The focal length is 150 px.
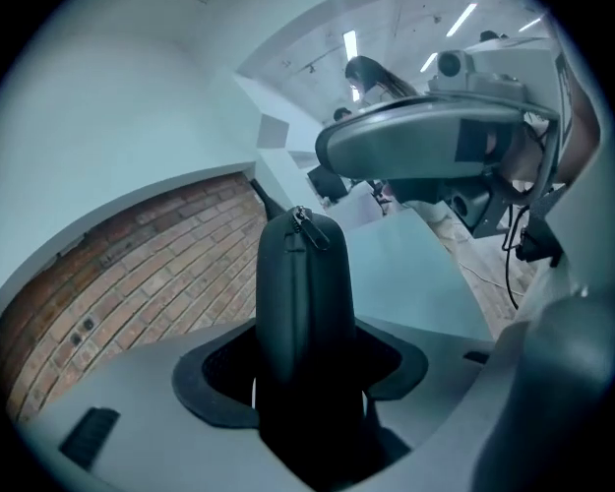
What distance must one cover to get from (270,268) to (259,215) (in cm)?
91.3

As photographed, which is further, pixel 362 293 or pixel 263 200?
pixel 263 200

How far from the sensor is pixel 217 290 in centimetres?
56.8

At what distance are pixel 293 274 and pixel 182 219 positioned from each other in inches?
27.42

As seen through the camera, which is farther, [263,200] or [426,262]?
[263,200]

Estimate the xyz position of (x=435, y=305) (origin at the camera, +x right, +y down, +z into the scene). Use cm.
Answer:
(29.7, 13.8, 27.1)

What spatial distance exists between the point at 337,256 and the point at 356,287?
416 mm

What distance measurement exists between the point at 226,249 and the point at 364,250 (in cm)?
63.4

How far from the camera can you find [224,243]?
2.188ft

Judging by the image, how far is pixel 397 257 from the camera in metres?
0.469

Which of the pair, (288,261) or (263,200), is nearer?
(288,261)

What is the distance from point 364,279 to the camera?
0.474m

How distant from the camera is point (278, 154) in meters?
1.008

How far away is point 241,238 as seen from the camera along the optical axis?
0.758 metres

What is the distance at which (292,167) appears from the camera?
3.671ft

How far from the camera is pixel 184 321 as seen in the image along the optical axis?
0.415 m

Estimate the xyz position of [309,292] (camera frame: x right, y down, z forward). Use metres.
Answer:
(0.001, 0.026, 0.081)

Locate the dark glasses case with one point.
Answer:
(305, 293)
